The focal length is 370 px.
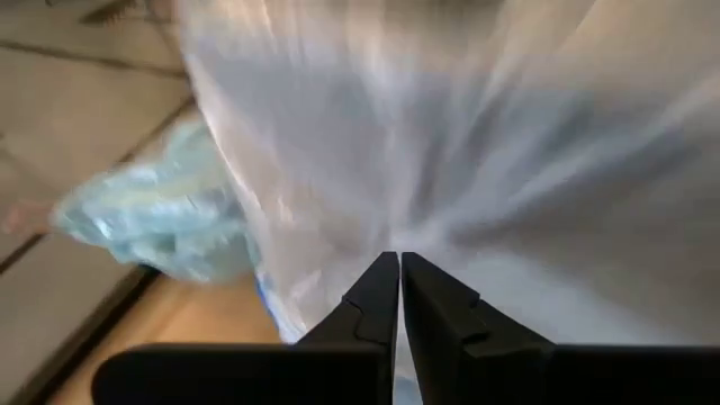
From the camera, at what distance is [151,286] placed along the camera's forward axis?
405mm

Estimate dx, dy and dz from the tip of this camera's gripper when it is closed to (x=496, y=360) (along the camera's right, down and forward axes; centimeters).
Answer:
(0.7, 0.0, -6.5)

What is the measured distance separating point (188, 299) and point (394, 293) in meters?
0.38

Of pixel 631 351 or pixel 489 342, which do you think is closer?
pixel 631 351

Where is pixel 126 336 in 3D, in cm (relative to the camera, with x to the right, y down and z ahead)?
(-24.2, 13.5, 37.1)

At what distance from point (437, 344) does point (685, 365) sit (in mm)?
38

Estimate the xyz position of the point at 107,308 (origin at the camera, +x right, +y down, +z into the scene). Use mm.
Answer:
(-270, 109, 381)

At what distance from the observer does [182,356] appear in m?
0.03

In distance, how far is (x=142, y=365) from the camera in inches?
1.33

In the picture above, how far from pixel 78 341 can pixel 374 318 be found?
1.408 ft

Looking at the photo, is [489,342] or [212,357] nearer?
[212,357]

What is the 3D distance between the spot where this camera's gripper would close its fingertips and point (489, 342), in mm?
54

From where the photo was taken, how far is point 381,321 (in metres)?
0.06

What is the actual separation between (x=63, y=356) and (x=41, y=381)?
2.5cm

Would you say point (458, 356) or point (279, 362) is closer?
point (279, 362)

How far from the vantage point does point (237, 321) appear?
365 mm

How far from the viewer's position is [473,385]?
0.169ft

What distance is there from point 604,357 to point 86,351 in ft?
1.52

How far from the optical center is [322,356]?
0.03 metres

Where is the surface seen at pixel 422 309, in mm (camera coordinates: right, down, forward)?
(13, 22, 76)

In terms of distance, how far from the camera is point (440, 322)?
65mm

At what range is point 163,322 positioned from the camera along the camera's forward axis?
1.233 ft

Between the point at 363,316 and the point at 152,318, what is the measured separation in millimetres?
396
